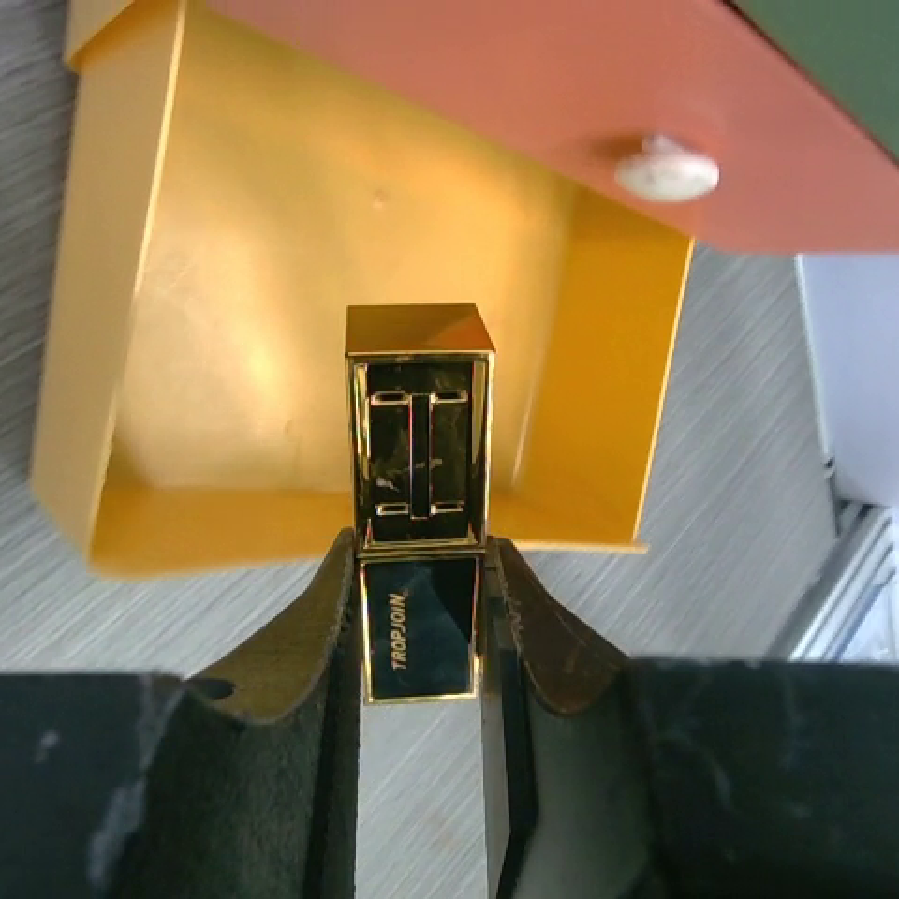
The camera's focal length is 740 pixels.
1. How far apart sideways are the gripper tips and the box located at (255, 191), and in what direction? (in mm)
left 51
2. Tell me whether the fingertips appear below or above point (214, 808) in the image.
above
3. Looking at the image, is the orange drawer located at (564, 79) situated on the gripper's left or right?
right
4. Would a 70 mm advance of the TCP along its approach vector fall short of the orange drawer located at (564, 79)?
no
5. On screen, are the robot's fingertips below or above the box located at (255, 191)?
below
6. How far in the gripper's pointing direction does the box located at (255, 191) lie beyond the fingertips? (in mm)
113
